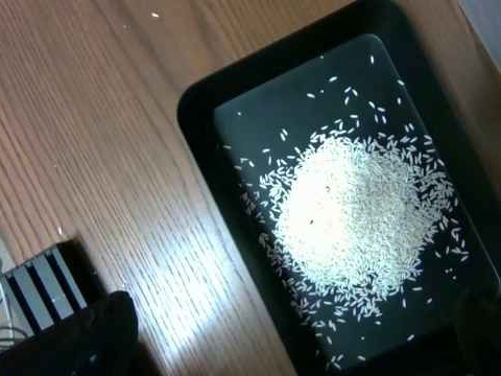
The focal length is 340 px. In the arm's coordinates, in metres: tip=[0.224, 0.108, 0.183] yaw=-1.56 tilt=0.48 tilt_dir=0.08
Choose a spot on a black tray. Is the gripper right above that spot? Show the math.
Black tray: pixel (246, 102)
Where the gripper would land: (299, 233)
Error right in the picture ≈ -0.046 m
Error up in the picture ≈ 0.110 m
Picture right, in the arm's axes = (cos(yaw), sin(yaw)) = (cos(-1.56), sin(-1.56)) = (0.011, -1.000)
Picture up, in the arm's axes = (-sin(yaw), cos(yaw)) = (1.000, 0.011)
Move = error right × picture right + error up × picture up = -0.046 × (0.011, -1.000) + 0.110 × (1.000, 0.011) = (0.109, 0.047) m
Goal = tip + move = (0.224, 0.108) + (0.109, 0.047) = (0.333, 0.155) m
Distance to move = √(0.109² + 0.047²) = 0.119 m
Lined up (within 0.02 m)? 0.119 ≥ 0.02, so no
